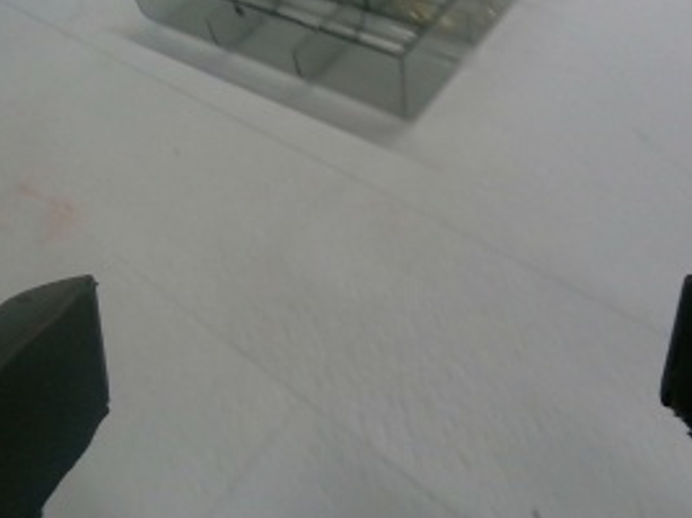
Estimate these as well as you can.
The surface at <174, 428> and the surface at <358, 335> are 0.076 m apart.
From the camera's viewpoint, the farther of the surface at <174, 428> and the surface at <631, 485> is the surface at <174, 428>.
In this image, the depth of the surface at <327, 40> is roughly 0.249 m.
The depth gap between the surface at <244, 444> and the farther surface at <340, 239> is 0.041 m.
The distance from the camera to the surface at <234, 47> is 0.307 m.
